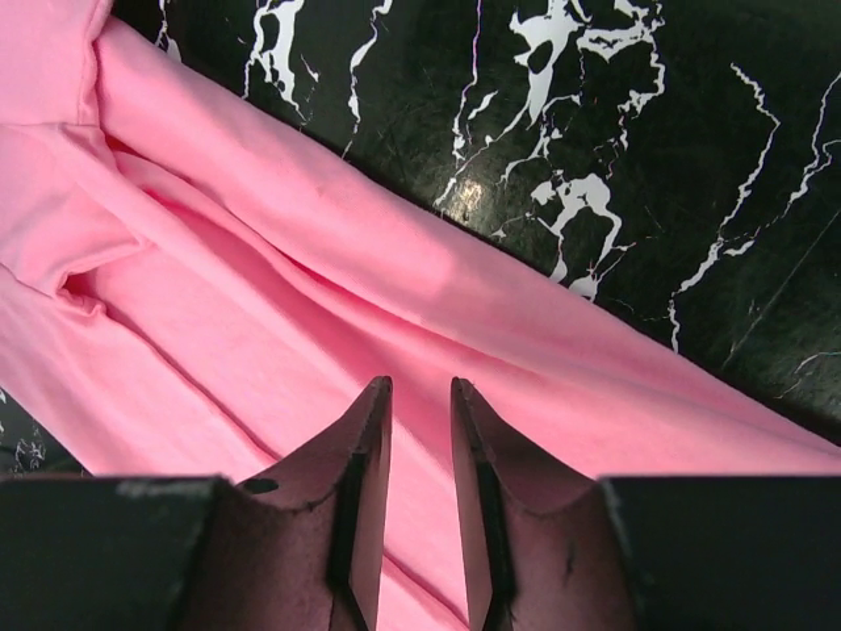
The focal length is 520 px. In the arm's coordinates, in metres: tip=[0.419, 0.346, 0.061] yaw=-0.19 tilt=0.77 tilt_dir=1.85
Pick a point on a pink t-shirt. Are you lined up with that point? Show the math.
Pink t-shirt: pixel (243, 224)
Spot straight below the gripper: (461, 358)
Error right in the picture ≈ -0.089 m
Error up in the picture ≈ 0.047 m
Picture right, in the arm's axes = (cos(yaw), sin(yaw)) = (cos(-0.19), sin(-0.19)) = (0.982, -0.189)
Picture up, in the arm's axes = (-sin(yaw), cos(yaw)) = (0.189, 0.982)
Move = error right × picture right + error up × picture up = -0.089 × (0.982, -0.189) + 0.047 × (0.189, 0.982) = (-0.079, 0.063) m
Goal = tip + move = (0.419, 0.346) + (-0.079, 0.063) = (0.340, 0.409) m
Distance to move = √((-0.079)² + 0.063²) = 0.101 m
Lined up (within 0.02 m)? 0.101 ≥ 0.02, so no
